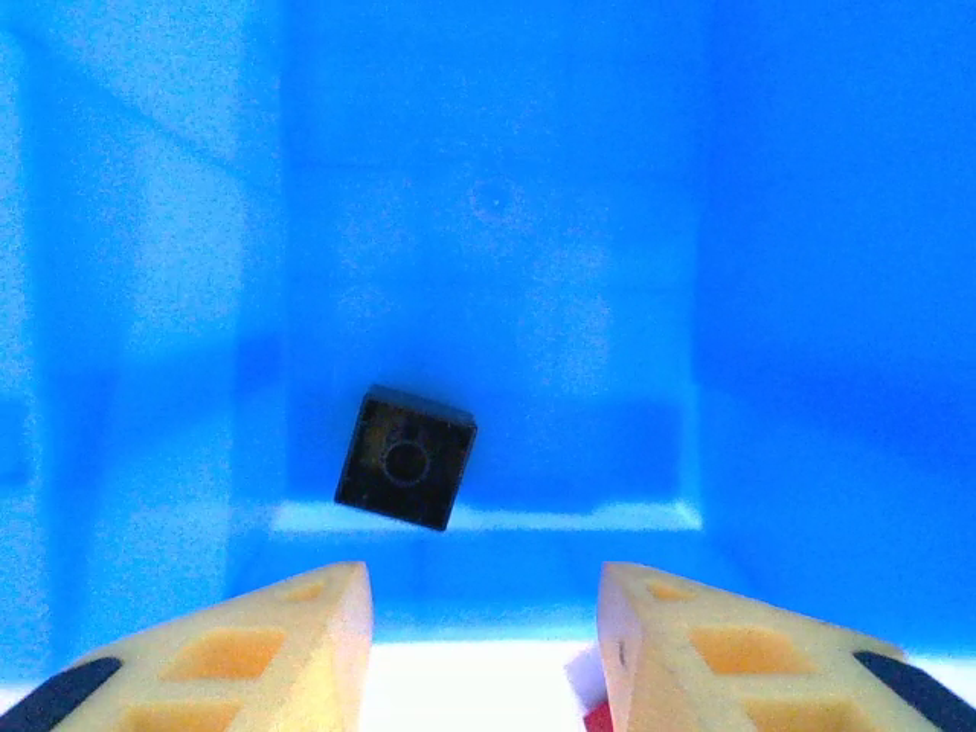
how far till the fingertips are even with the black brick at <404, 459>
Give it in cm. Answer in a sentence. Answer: The remaining forward travel before the fingers are even with the black brick at <404, 459> is 6.9cm.
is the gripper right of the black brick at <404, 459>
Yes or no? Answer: Yes.
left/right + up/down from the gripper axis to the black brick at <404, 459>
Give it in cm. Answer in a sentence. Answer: The sideways and vertical offset from the gripper's axis to the black brick at <404, 459> is 2.1cm to the left and 2.2cm down.
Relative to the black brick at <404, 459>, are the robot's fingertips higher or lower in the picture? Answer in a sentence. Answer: The robot's fingertips are lower in the picture.
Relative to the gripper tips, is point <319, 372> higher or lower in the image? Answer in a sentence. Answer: In the image, point <319, 372> appears higher than the gripper tips.
